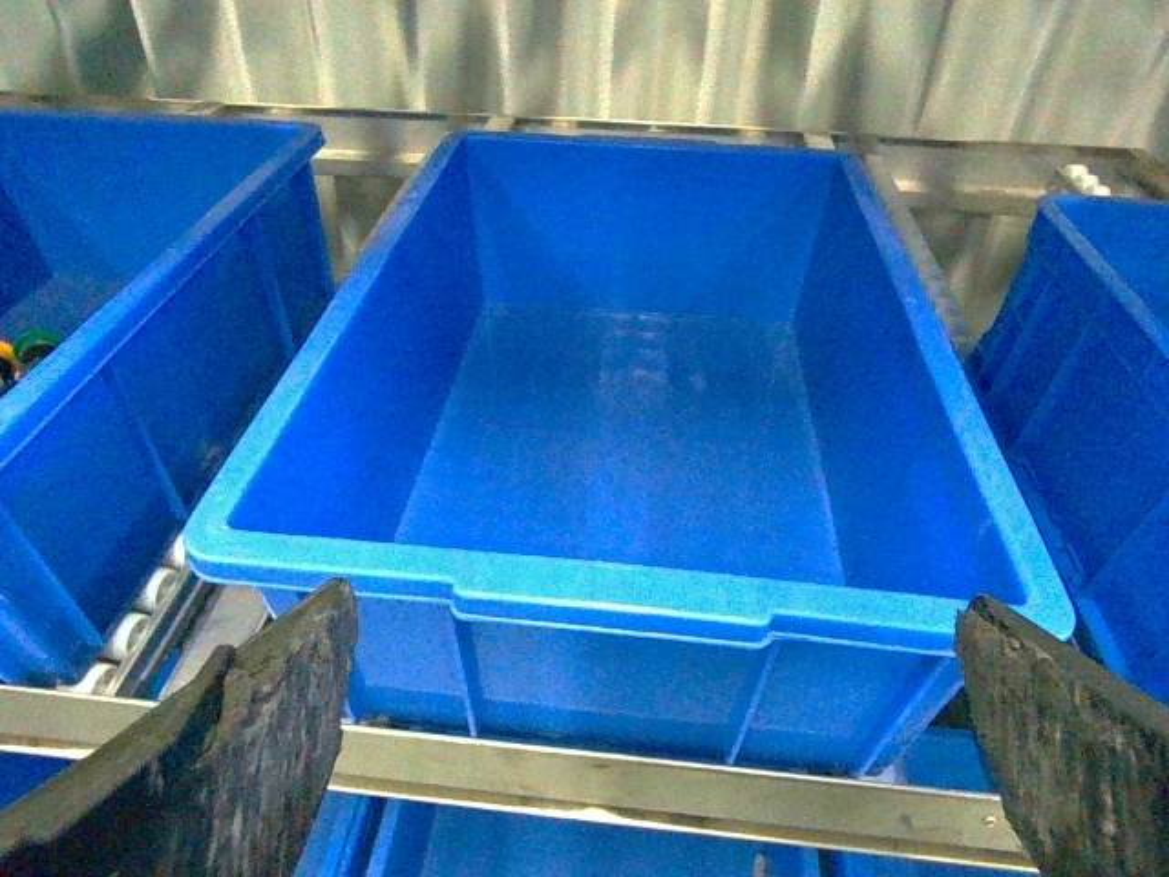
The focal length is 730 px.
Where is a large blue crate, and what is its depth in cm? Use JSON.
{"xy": [627, 430], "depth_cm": 60.6}
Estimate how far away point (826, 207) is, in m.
0.640
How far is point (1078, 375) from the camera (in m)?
0.490
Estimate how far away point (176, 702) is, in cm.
7.5
